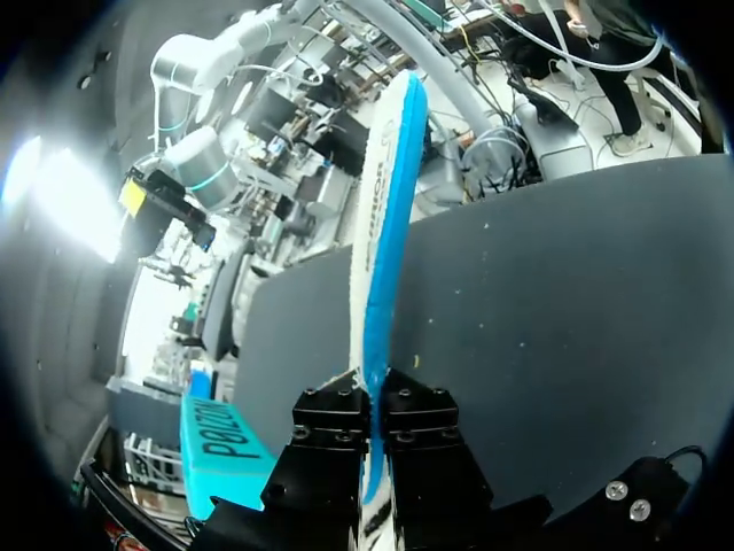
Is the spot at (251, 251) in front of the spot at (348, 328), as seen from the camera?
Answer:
no
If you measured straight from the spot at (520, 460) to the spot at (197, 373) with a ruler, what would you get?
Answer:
~149.4 cm
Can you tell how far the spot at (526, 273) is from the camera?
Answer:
The camera is 16.1 cm from the spot at (526, 273).
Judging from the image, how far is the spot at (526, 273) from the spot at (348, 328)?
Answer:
Somewhere around 21.0 cm.
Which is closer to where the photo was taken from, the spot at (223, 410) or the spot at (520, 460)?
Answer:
The spot at (520, 460) is closer to the camera.
